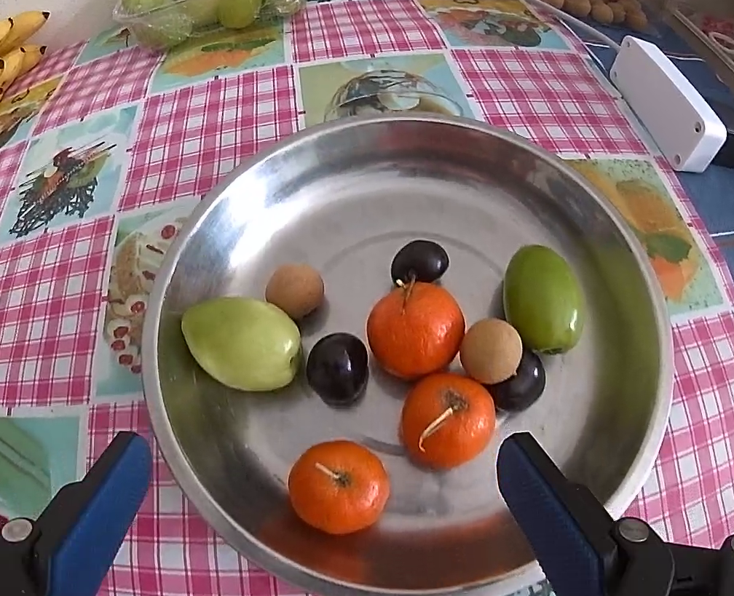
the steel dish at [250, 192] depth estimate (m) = 0.22
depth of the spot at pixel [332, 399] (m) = 0.18
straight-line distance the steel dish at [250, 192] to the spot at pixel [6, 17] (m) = 0.45
